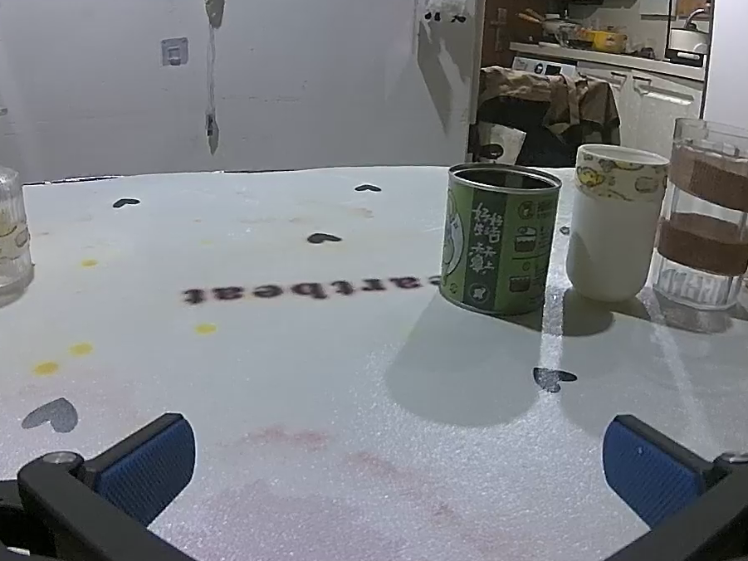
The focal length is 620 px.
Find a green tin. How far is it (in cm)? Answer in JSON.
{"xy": [499, 207], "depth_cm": 36.2}
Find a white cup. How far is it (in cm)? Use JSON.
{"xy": [618, 184], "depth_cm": 37.2}
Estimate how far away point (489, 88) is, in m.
1.424
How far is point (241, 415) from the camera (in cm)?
27.3
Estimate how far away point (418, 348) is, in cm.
34.1
